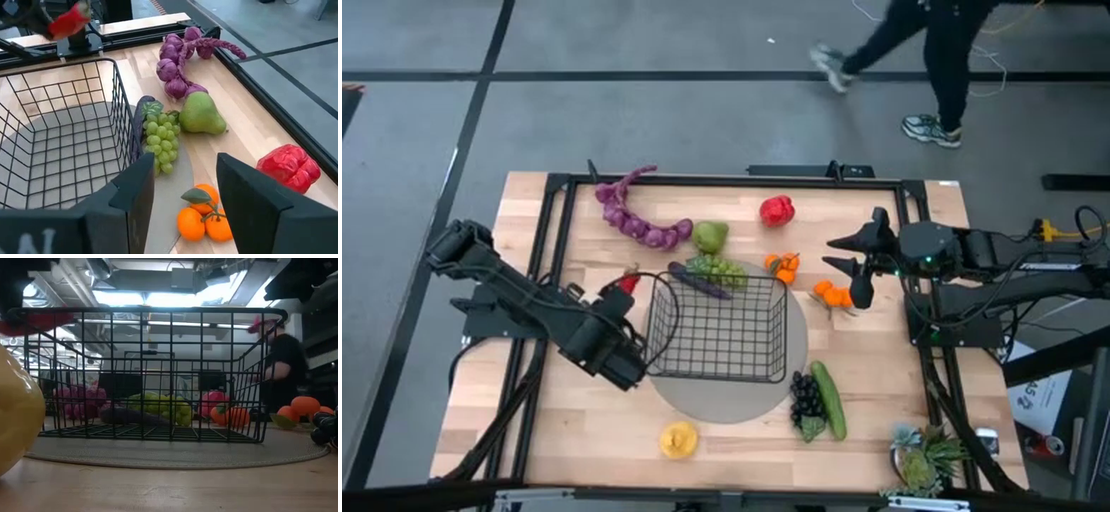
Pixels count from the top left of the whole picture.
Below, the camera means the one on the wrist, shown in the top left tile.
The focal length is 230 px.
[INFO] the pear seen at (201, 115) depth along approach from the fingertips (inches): 12
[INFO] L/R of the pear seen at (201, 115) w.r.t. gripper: right
